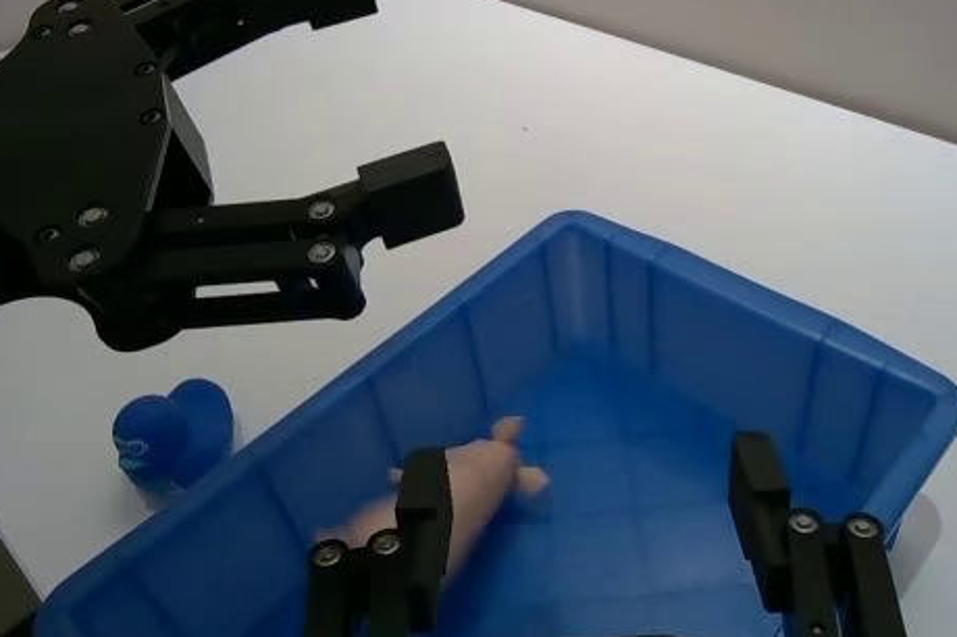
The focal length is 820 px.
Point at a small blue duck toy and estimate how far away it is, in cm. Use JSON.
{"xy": [171, 434], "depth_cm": 32.7}
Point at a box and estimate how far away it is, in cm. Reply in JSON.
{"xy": [737, 304], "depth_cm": 31.0}
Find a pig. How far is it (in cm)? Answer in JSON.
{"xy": [489, 479], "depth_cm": 30.8}
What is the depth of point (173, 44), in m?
0.199
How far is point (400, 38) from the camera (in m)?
0.656
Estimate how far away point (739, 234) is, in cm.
44.7
